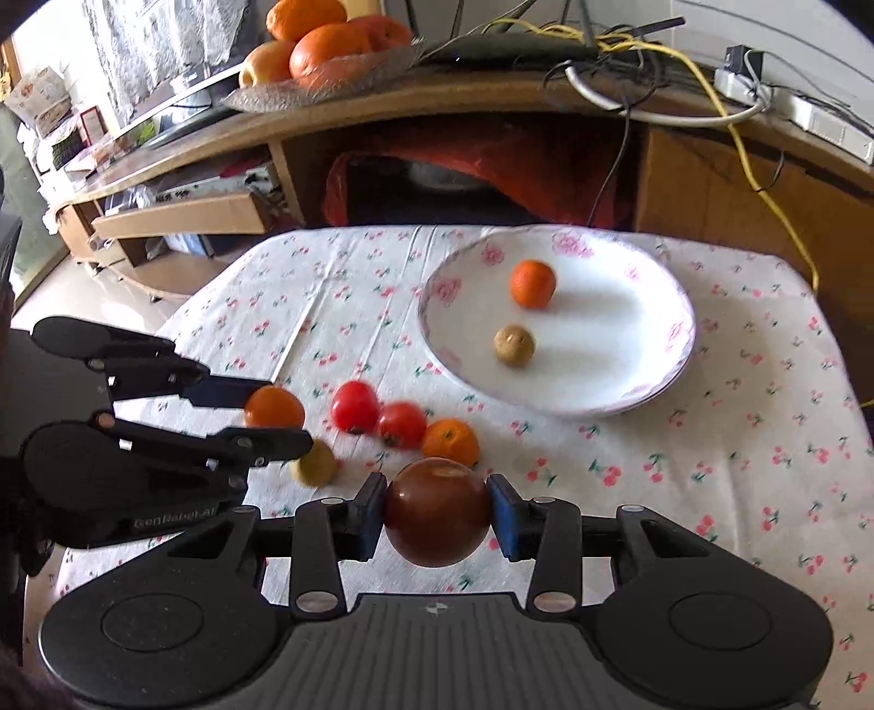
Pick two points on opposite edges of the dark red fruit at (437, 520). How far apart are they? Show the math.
Real size ~ 3.6 cm
Edge pixels: (437, 457), (437, 567)
Size in pixels = 567 - 457 = 110 px
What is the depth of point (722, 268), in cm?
27.8
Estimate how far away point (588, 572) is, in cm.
17.1
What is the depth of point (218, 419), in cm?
26.3
